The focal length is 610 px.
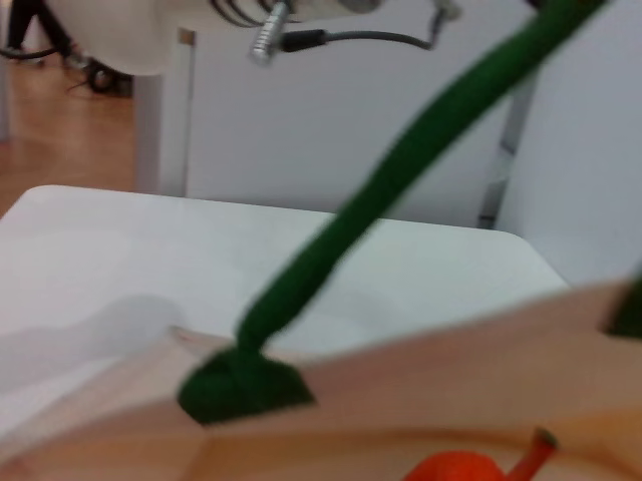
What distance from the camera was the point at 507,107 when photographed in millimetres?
746

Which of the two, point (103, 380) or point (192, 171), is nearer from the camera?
point (103, 380)

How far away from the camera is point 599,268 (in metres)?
0.60

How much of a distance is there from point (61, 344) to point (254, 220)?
0.908 ft

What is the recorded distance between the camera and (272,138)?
2.298 ft

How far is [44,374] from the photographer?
15.52 inches

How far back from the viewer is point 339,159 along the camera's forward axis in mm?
729

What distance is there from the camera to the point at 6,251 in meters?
0.52

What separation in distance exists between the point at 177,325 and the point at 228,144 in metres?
0.29

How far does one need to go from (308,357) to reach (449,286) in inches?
7.80

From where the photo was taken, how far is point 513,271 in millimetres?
652

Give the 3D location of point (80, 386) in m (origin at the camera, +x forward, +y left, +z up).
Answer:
(0.390, 0.157, -0.092)

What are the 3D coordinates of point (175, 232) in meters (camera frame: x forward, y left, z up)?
(0.604, 0.152, 0.009)

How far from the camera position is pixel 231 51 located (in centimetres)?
64.8

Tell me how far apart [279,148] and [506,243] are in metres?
0.29

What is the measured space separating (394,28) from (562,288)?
0.33 m

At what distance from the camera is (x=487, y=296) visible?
593 millimetres

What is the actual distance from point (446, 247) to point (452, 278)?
7.4 centimetres

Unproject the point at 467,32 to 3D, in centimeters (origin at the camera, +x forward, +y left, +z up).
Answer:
(69.4, -15.9, 23.8)

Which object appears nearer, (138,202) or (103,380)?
(103,380)
